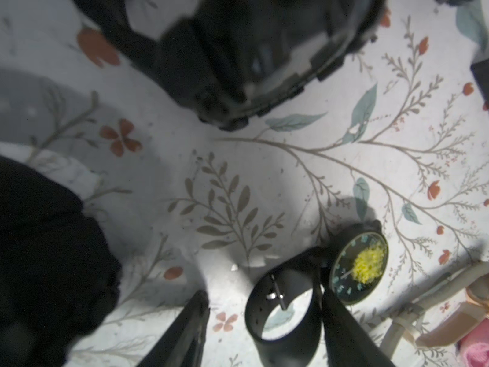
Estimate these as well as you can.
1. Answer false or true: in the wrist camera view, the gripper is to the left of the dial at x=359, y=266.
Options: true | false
true
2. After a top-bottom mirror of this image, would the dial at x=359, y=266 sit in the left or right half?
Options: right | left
right
